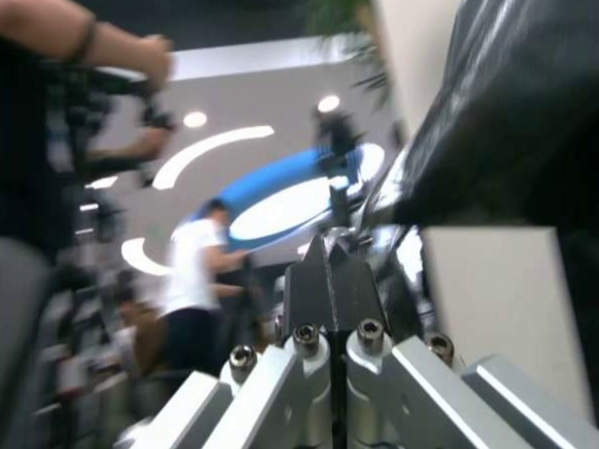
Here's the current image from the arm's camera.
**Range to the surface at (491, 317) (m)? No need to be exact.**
About 0.53 metres

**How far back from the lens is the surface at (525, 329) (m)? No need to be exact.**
About 0.46 metres

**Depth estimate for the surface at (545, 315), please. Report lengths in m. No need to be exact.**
About 0.42 metres

